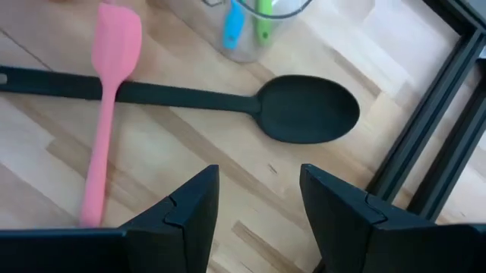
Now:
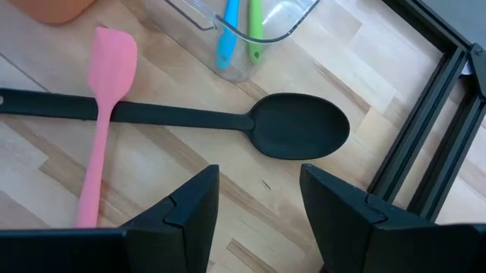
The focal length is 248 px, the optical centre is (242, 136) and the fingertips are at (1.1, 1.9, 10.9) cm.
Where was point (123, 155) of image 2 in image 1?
[128, 136]
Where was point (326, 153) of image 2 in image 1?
[334, 137]
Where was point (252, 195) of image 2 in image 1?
[258, 178]
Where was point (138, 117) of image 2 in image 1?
[143, 98]
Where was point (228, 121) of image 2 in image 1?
[234, 103]
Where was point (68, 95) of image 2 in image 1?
[71, 74]
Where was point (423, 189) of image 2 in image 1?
[431, 177]
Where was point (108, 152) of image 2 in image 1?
[114, 133]
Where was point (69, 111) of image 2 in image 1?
[73, 91]
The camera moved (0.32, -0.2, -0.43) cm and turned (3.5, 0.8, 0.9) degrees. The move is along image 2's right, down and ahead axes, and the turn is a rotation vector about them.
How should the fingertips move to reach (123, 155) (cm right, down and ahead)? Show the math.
In image 1: (128, 136)
Lens distortion: small
Without the rotation = (128, 136) rotated by (-3.5, -0.8, -0.9) degrees = (124, 153)
Parallax in y = 153 - 155 = -2 px, too small to triangulate
Estimated depth: about 23.9 cm
Right of the camera = (x - centre x) * depth / focal length = (123 - 242) * 23.9 / 248 = -11.5 cm
Down from the camera = (y - centre y) * depth / focal length = (155 - 136) * 23.9 / 248 = 1.8 cm
Offset = (right, down, depth) - fingertips = (-11.5, 1.8, 23.9) - (1.1, 1.9, 10.9) = (-12.6, -0.1, 13.0) cm
Between the fingers? no
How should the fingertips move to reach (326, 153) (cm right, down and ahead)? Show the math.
In image 1: (334, 137)
Lens distortion: small
Without the rotation = (334, 137) rotated by (-3.5, -0.8, -0.9) degrees = (330, 151)
Parallax in x = 330 - 326 = 4 px, too small to triangulate
Estimated depth: about 25.4 cm
Right of the camera = (x - centre x) * depth / focal length = (326 - 242) * 25.4 / 248 = 8.6 cm
Down from the camera = (y - centre y) * depth / focal length = (153 - 136) * 25.4 / 248 = 1.7 cm
Offset = (right, down, depth) - fingertips = (8.6, 1.7, 25.4) - (1.1, 1.9, 10.9) = (7.5, -0.2, 14.5) cm
Between the fingers? no
